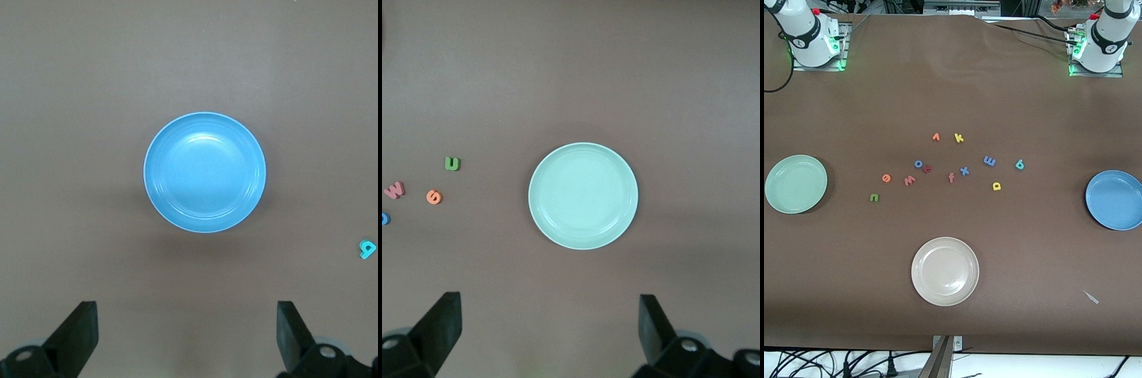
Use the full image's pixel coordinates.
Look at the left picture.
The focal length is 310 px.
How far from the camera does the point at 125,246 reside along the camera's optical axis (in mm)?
549

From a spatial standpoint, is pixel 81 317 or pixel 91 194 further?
pixel 91 194

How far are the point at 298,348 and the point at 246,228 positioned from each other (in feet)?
1.389

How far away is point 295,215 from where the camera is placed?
52.2 cm

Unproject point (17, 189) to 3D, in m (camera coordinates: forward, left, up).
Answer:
(0.544, 0.297, -0.001)

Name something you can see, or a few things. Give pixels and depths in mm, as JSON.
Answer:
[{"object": "blue plate", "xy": [205, 172], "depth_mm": 514}]

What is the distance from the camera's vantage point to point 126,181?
0.529m

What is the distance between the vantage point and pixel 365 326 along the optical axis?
21.62 inches

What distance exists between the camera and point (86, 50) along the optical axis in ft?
1.629

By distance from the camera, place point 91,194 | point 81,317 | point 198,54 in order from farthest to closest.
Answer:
point 91,194
point 198,54
point 81,317

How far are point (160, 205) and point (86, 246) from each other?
16.1 centimetres

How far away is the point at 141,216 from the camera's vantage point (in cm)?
53.8

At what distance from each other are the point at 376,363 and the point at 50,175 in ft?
1.763

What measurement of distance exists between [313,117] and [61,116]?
41.6 centimetres

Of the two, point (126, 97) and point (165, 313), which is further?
point (165, 313)

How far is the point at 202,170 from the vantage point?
51.4 centimetres

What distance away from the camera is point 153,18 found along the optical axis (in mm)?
482

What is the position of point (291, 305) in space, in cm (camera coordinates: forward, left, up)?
(14.0, -4.8, -5.5)
